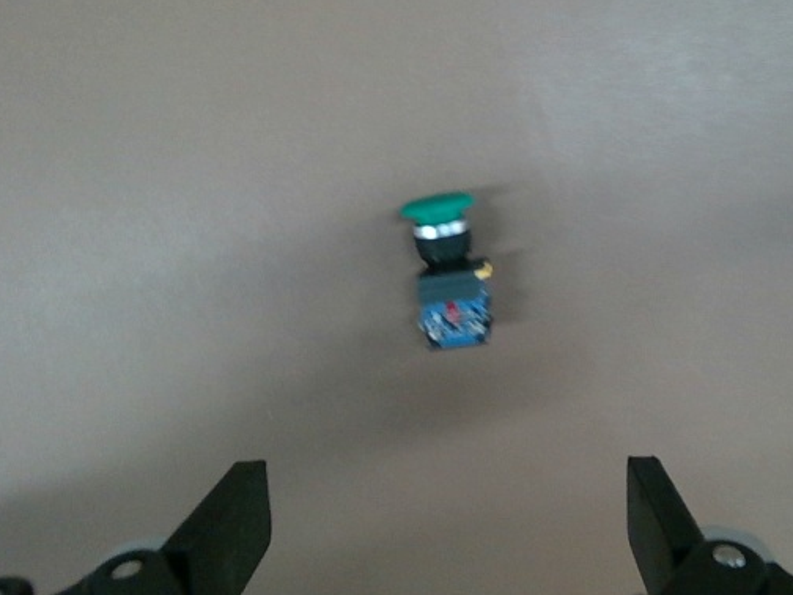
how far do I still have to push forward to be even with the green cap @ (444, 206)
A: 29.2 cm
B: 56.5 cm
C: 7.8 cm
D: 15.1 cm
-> D: 15.1 cm
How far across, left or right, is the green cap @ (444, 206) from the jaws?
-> left 1.0 cm
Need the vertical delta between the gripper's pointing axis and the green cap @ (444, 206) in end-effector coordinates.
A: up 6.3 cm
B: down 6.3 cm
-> A: up 6.3 cm
